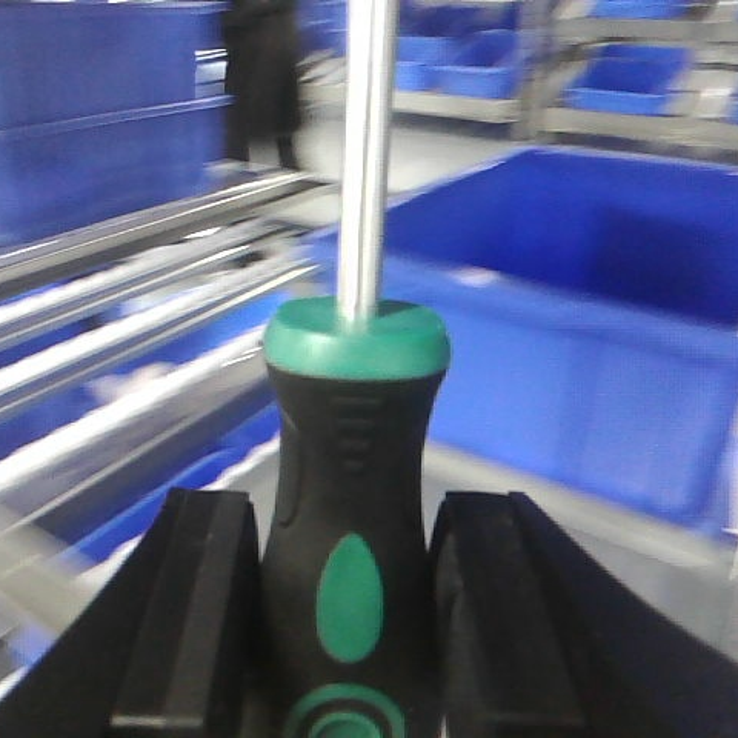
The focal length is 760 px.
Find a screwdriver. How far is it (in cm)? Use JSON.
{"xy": [359, 360], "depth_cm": 10.0}
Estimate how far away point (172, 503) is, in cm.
10.7
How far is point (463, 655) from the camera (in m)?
0.078
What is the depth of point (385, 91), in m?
0.105
